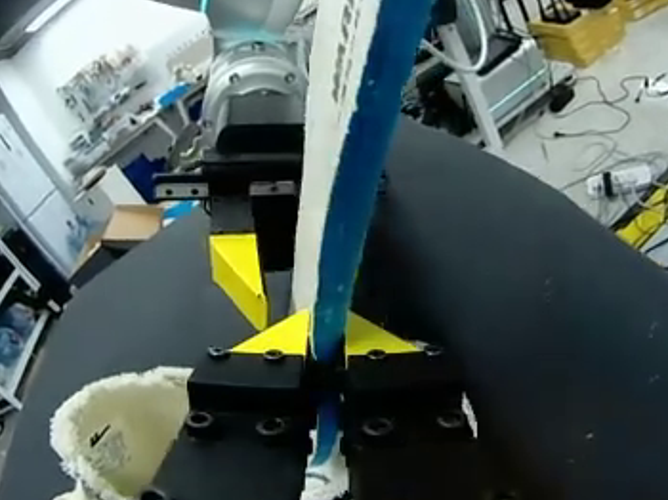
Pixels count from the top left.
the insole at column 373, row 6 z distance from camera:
0.05m
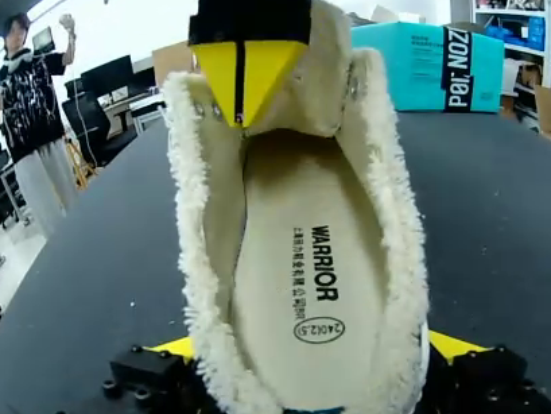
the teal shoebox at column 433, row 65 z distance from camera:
0.34m
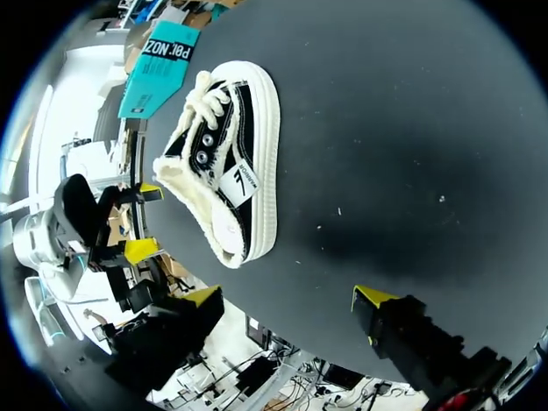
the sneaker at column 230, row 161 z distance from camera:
0.17m
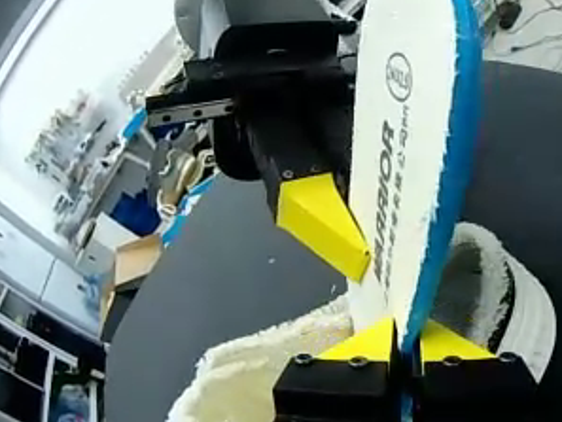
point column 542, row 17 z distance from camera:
1.30m
